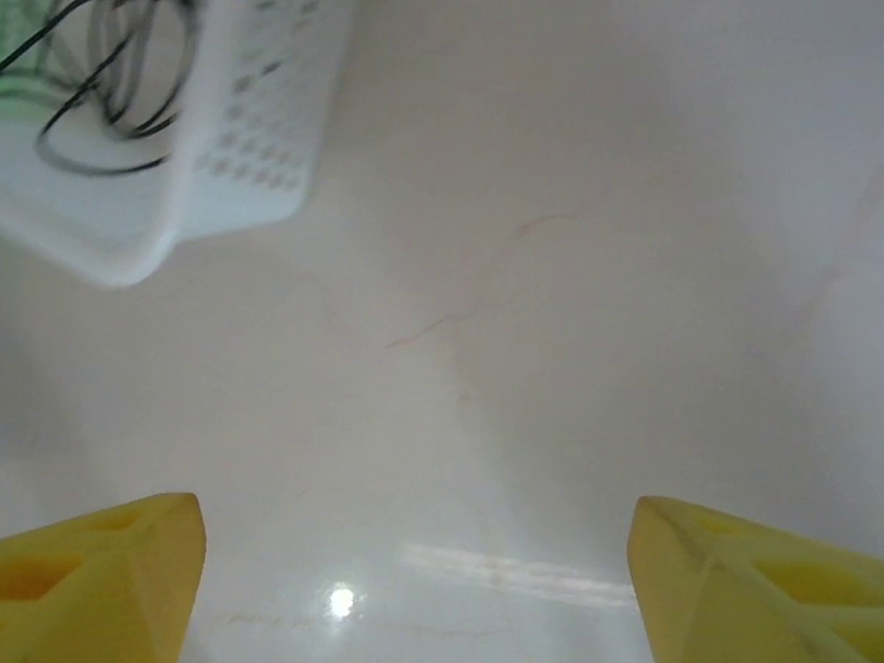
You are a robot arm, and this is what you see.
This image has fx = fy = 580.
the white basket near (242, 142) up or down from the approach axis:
up
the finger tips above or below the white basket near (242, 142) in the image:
below
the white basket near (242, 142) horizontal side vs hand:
left
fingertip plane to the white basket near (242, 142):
163 mm
